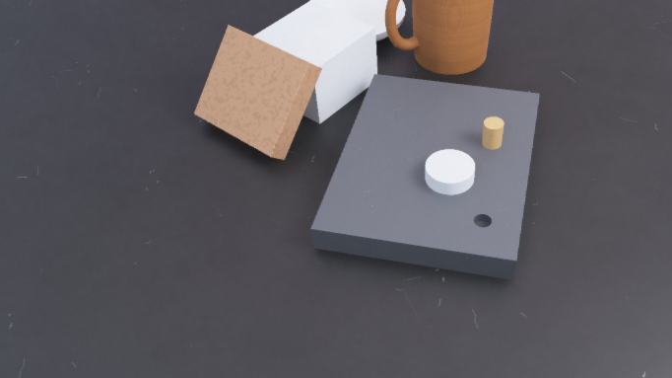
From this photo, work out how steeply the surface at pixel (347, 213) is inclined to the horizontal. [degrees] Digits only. 0
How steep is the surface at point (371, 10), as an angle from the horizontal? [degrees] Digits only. 1
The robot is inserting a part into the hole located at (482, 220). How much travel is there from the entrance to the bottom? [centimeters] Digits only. 0.7
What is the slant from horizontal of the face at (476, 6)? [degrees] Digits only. 89
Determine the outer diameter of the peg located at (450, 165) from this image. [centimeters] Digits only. 3.7
